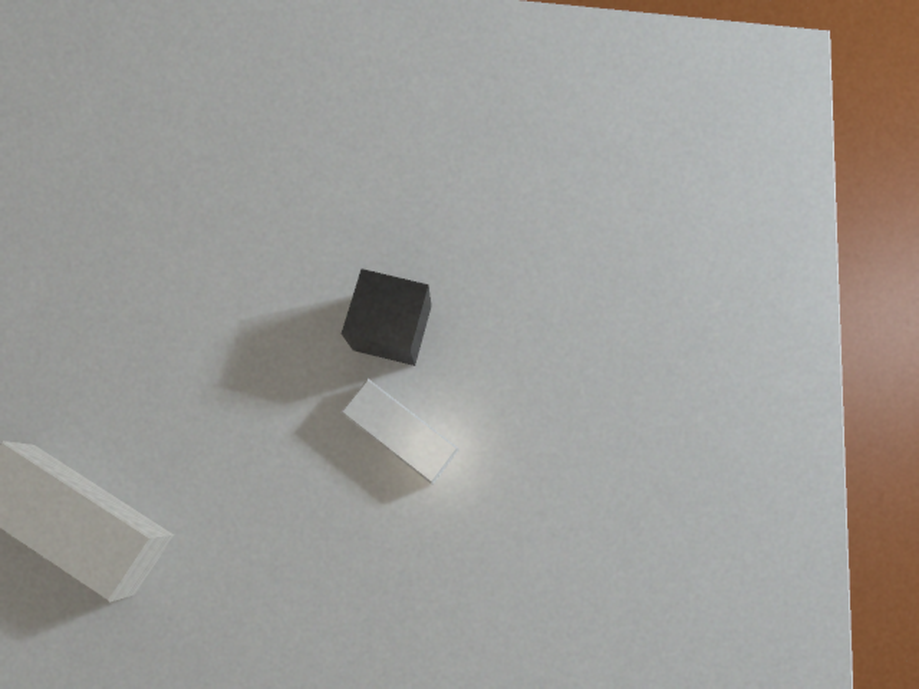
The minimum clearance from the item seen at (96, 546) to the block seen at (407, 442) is 4.0 inches.
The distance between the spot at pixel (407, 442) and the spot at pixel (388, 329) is 2.3 inches.
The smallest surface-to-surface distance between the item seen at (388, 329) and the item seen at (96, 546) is 5.1 inches.
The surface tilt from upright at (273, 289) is 90 degrees.
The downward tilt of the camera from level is 76 degrees.
